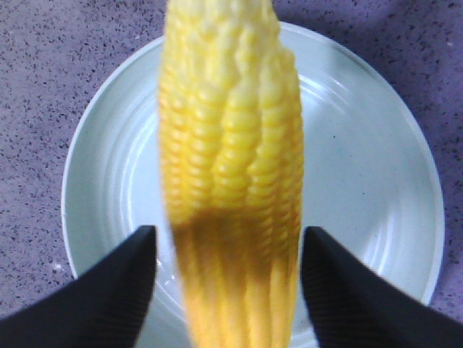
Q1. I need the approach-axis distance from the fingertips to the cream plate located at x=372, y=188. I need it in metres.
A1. 0.050

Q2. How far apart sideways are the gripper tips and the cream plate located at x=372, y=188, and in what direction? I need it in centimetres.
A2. 6.6 right

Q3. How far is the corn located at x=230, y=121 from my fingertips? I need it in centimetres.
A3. 4.9

